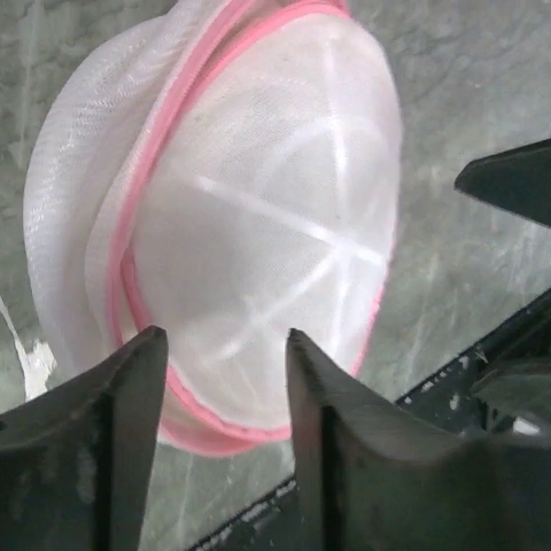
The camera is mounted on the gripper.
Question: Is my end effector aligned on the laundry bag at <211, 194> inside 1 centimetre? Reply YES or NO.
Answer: NO

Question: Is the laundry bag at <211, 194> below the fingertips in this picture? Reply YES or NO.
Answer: NO.

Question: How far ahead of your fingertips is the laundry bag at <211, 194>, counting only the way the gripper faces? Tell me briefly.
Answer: Estimated 3.8 centimetres.

